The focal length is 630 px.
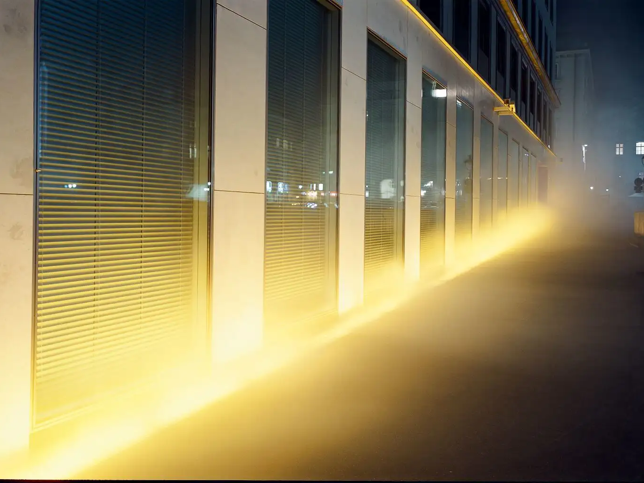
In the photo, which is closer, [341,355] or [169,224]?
[169,224]

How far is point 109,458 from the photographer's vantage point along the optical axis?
425 centimetres

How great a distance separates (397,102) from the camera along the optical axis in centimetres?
1243

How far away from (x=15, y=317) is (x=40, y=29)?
1.99 m

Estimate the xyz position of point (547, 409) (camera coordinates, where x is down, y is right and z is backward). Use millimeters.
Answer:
(1382, 1854, -5173)

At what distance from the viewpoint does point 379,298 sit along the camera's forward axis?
457 inches

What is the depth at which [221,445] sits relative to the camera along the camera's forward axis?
14.6 ft

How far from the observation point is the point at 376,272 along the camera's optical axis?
1171cm

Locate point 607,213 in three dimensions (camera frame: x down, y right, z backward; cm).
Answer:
(-272, 2818, -6189)

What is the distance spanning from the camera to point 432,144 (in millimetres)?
15122

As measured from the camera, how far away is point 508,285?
43.6 feet

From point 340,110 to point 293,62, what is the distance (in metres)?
1.23

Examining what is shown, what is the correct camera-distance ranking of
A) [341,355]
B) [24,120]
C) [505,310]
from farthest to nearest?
1. [505,310]
2. [341,355]
3. [24,120]

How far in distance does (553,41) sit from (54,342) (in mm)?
46106

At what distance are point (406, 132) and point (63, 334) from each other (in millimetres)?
9081

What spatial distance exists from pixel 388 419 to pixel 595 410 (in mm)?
1705

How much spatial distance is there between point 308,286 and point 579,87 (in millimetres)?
68096

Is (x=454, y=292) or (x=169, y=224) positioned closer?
(x=169, y=224)

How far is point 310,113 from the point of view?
29.1 feet

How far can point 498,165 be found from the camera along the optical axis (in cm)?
2453

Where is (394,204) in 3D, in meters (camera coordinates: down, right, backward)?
(-0.74, 1.42, -12.39)

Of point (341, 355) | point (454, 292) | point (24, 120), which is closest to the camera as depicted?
point (24, 120)

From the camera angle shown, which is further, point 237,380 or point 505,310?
point 505,310
